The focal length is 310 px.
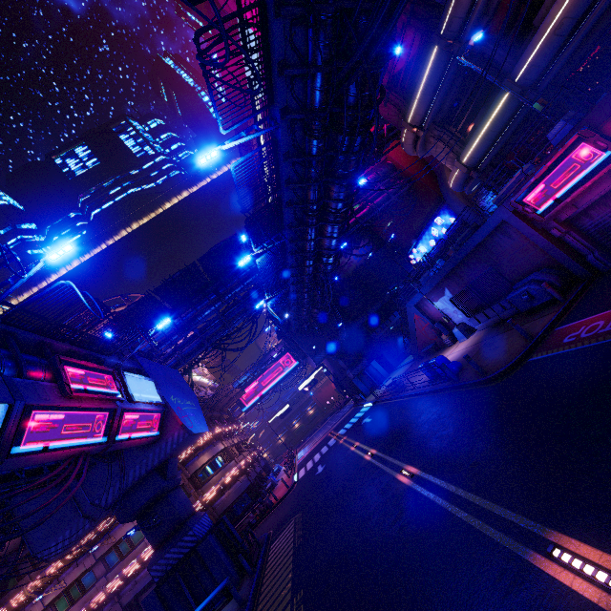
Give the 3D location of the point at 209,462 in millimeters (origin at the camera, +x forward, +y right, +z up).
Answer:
(32062, -10070, -16482)

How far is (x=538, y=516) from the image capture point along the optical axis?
5551 millimetres

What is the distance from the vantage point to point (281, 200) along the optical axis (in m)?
15.6

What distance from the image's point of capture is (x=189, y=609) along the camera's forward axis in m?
15.1

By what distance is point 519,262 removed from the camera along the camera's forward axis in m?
15.4

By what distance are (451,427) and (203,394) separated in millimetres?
39432

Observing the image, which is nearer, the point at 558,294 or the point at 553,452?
the point at 553,452

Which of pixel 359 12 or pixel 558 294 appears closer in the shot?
pixel 359 12

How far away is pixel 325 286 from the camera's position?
83.9ft

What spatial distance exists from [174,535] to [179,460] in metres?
15.2

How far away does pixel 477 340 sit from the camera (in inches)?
737

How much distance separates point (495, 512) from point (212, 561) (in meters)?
15.5

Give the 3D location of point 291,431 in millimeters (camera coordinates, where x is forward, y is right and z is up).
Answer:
(76000, -3444, -31469)

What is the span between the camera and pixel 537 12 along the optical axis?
13.7m

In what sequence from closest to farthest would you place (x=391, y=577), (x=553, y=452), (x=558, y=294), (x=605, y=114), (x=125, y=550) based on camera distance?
(x=553, y=452)
(x=391, y=577)
(x=605, y=114)
(x=558, y=294)
(x=125, y=550)

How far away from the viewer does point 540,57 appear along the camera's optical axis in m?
13.7

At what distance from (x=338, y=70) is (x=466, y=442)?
13.1 meters

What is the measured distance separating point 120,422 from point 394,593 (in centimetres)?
1212

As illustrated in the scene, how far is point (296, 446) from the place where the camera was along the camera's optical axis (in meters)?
65.4

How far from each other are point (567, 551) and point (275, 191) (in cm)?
1470

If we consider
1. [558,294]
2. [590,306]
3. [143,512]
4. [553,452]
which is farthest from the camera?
[143,512]

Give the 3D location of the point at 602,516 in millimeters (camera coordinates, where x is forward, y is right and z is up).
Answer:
(4688, 4563, -3245)

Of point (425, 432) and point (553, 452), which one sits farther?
point (425, 432)
